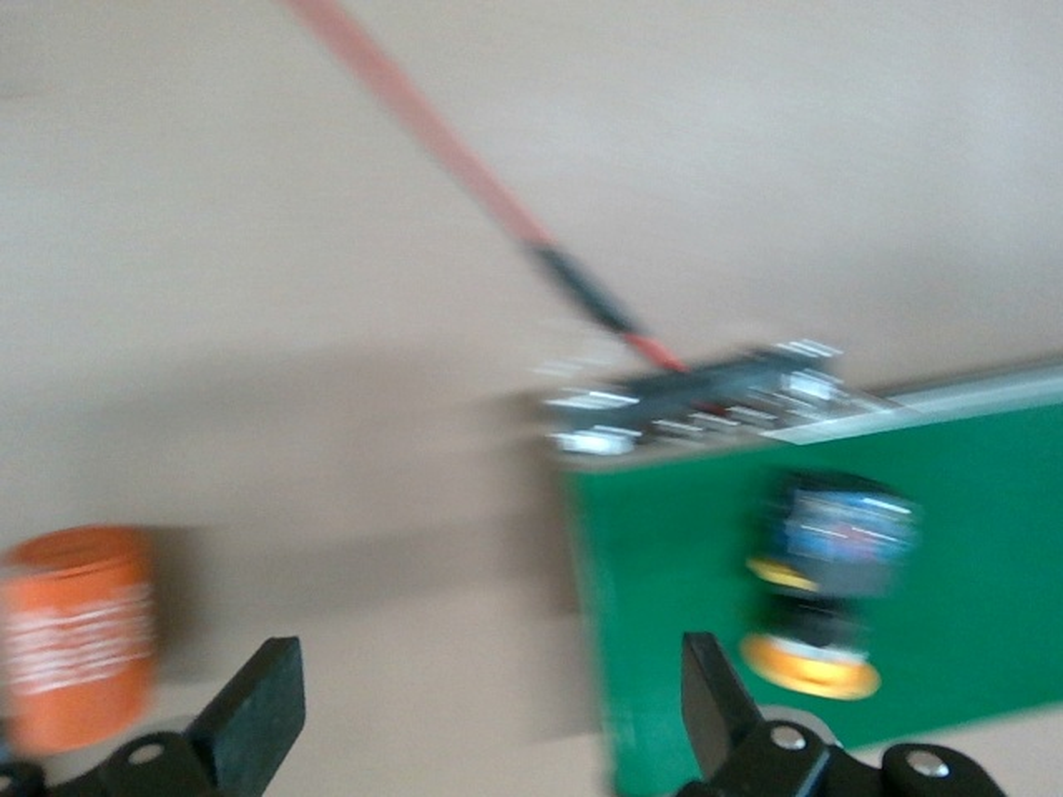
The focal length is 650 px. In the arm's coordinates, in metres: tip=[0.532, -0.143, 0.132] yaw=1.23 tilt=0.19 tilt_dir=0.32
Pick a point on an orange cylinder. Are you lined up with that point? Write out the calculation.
Orange cylinder: pixel (78, 648)
Going straight down, the gripper lands at: (478, 467)
Error right in the picture ≈ -0.166 m
Error up in the picture ≈ -0.053 m
Picture right, in the arm's axes = (cos(yaw), sin(yaw)) = (cos(1.23), sin(1.23)) = (0.334, 0.942)
Picture up, in the arm's axes = (-sin(yaw), cos(yaw)) = (-0.942, 0.334)
Move = error right × picture right + error up × picture up = -0.166 × (0.334, 0.942) + (-0.053) × (-0.942, 0.334) = (-0.006, -0.174) m
Target = tip + move = (0.532, -0.143) + (-0.006, -0.174) = (0.526, -0.317) m
Length of the move = √((-0.006)² + (-0.174)²) = 0.174 m
Lined up (within 0.02 m)? 0.174 ≥ 0.02, so no
